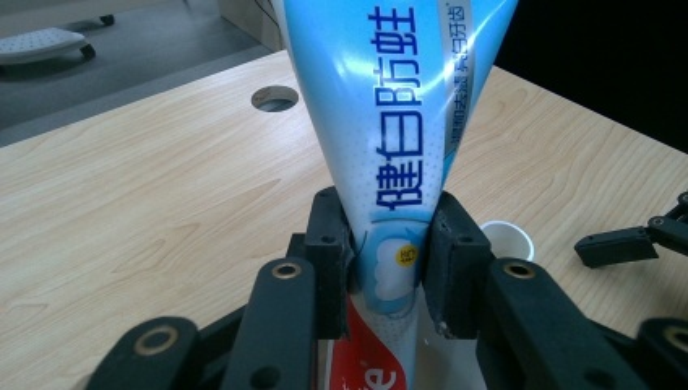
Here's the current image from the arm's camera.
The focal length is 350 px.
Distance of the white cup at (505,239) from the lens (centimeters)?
14.6 cm

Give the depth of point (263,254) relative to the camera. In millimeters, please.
246 mm

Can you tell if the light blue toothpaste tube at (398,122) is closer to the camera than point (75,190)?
yes

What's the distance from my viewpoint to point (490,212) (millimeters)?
277 mm

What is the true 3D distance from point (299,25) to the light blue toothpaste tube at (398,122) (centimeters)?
3.0 cm

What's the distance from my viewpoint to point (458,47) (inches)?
3.1 in

